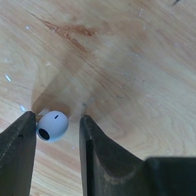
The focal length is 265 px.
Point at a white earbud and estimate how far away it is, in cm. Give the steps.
Pixel: (53, 126)
Edge pixels: (40, 138), (64, 114)
Size in the image = sqrt((64 - 40)^2 + (138 - 114)^2) = 34 px
Physical size ≈ 2.0 cm
Depth = focal length * physical size / size in the image = 265 * 2.0 / 34 = 15.6 cm
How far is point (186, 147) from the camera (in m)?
0.15
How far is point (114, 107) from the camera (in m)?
0.14
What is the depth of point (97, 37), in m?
0.12
